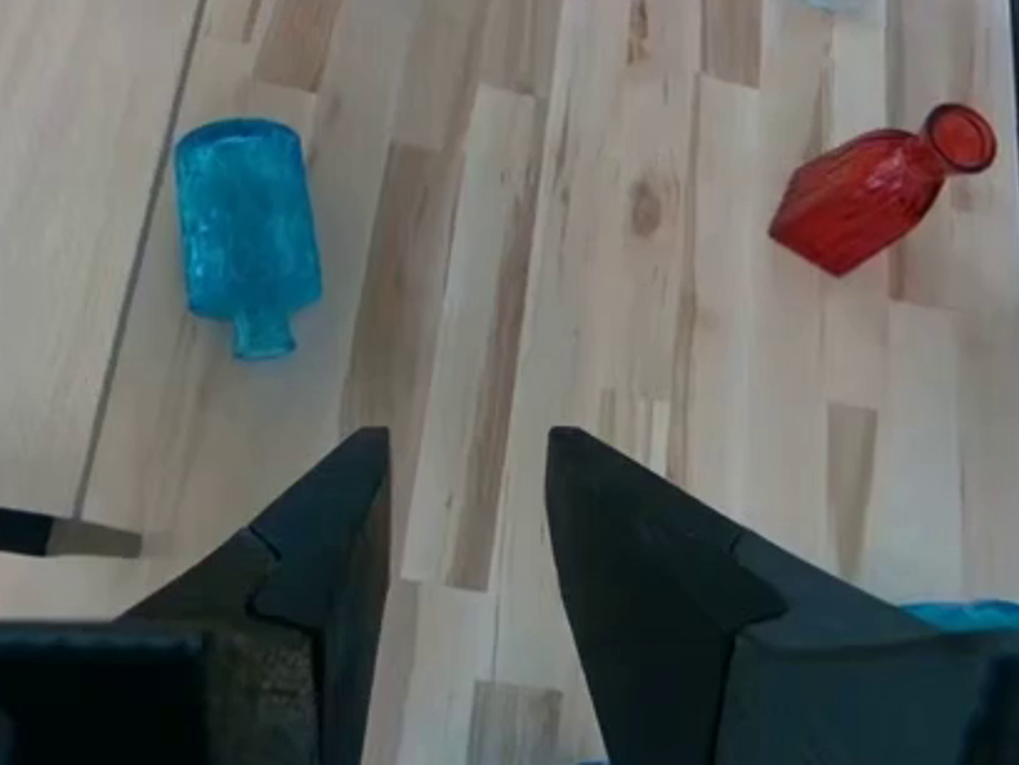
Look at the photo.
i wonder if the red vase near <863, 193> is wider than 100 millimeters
No.
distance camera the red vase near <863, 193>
It's roughly 424 millimeters from the lens.
